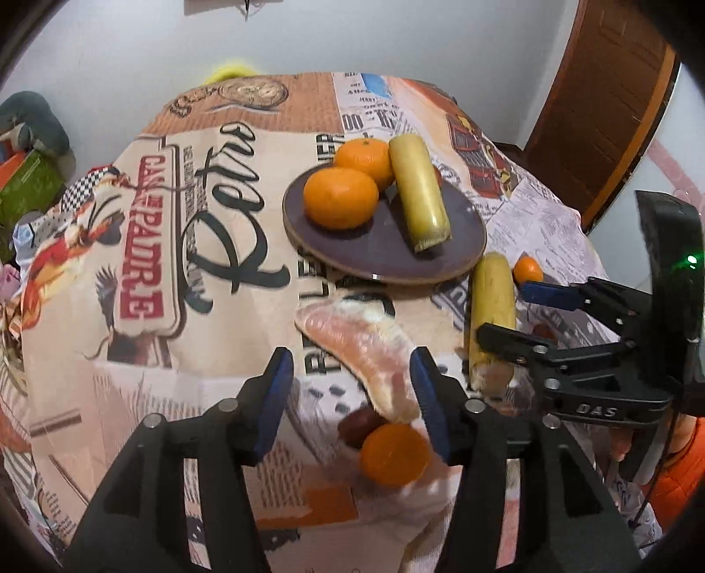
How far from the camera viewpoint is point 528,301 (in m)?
0.191

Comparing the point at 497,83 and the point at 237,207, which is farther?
the point at 497,83

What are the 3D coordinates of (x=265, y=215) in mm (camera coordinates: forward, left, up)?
(237, 81, 64)

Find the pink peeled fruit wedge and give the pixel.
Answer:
(361, 348)

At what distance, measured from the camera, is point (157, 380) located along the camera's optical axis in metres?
0.136

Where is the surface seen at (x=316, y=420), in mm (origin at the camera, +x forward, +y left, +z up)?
(150, 23, -83)

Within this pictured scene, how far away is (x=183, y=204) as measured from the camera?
0.783ft

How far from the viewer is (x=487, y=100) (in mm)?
1348

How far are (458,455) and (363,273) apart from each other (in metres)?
0.140

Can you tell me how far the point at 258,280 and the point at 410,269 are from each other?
117 mm

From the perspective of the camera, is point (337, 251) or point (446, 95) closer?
point (337, 251)

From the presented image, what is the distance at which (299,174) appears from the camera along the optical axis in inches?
11.45

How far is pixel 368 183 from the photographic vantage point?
8.32 inches

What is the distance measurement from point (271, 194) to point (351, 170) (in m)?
0.094

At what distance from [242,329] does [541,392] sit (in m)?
0.185

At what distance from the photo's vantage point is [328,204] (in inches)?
7.95

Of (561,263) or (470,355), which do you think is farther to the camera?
(561,263)

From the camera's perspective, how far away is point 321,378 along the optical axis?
16.6 centimetres
